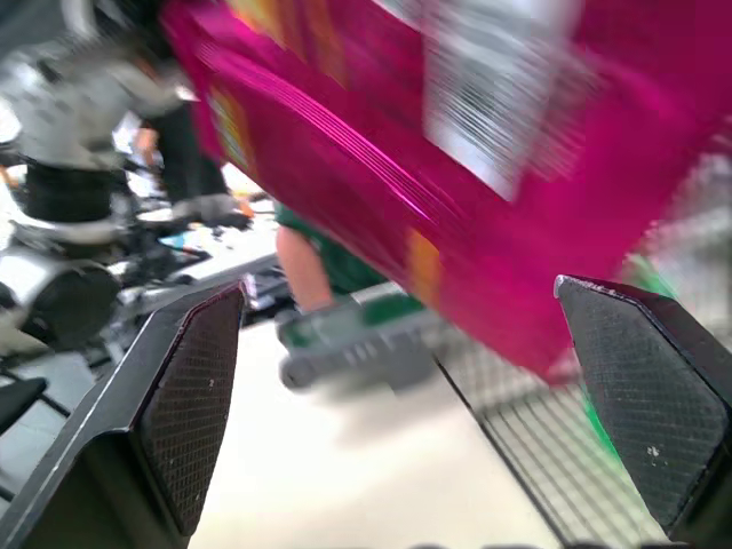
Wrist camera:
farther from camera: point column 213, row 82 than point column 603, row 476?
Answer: no
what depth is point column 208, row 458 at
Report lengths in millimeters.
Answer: Estimated at 76 mm.
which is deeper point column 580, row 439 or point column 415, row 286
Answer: Point column 580, row 439 is deeper.
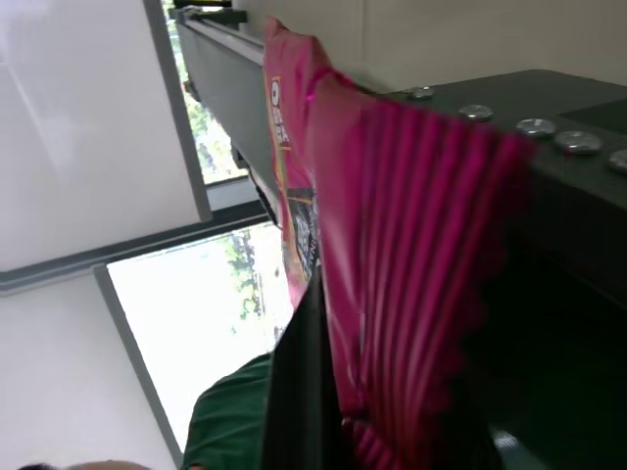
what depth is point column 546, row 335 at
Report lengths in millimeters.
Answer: Estimated at 66 mm.
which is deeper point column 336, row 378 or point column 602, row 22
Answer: Point column 602, row 22 is deeper.
